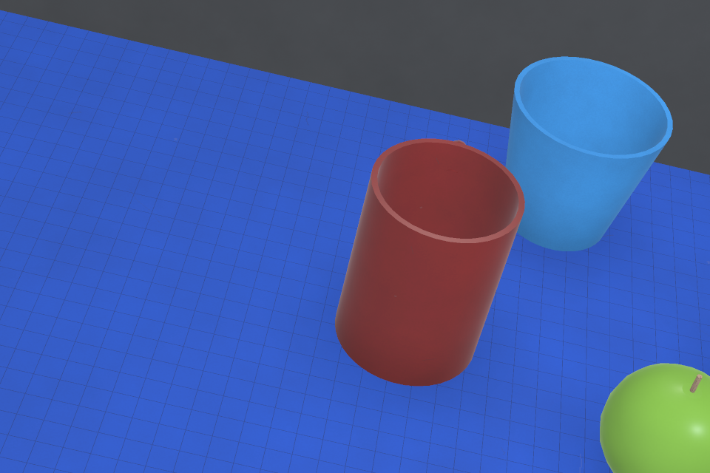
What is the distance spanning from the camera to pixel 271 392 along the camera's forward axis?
0.70 metres

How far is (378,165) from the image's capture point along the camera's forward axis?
0.68 meters

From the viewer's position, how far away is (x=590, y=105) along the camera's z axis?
828mm

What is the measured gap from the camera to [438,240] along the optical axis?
2.134 feet

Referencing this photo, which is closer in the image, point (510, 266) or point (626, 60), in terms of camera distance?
point (510, 266)

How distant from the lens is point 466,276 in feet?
2.19

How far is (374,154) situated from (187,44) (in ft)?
1.05

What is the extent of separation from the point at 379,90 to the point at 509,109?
103 millimetres

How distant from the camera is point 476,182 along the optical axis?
0.71m

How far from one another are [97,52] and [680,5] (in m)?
0.43

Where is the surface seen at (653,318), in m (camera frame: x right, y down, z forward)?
(0.165, 0.046, 0.787)

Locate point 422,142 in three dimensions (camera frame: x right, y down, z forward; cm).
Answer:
(3.3, -4.6, 70.1)

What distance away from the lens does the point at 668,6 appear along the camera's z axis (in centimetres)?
103.6

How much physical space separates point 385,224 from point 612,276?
0.20 m

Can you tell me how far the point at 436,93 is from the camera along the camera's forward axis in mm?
1115

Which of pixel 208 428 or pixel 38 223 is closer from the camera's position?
pixel 208 428

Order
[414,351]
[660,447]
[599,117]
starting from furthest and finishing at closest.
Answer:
[599,117], [414,351], [660,447]
